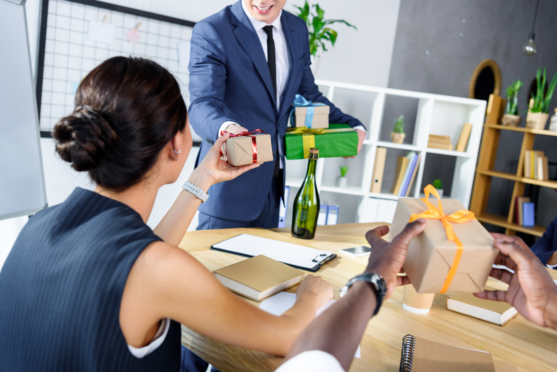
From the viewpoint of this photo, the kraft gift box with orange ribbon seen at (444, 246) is 98.6 cm away.
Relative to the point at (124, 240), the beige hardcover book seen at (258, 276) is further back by 32.6 cm.
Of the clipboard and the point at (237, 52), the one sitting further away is the point at (237, 52).
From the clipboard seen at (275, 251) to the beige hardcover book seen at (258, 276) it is 26.3 cm.
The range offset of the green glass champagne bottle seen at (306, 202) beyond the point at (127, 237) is 77.8 cm.
